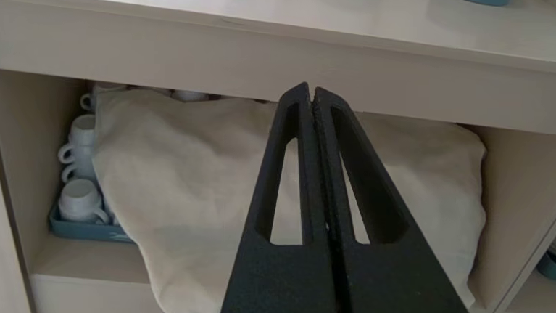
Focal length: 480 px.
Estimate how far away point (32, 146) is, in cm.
73.6
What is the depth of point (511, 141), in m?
0.84
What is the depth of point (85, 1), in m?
0.52
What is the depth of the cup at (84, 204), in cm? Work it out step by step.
Actual size ≈ 7.4 cm
Opposite edges: (83, 222), (86, 180)
Size in the image = sqrt((86 - 83)^2 + (222 - 180)^2) = 42 px
Distance = focal length * actual size / size in the image = 480 * 7.4 / 42 = 84.6 cm
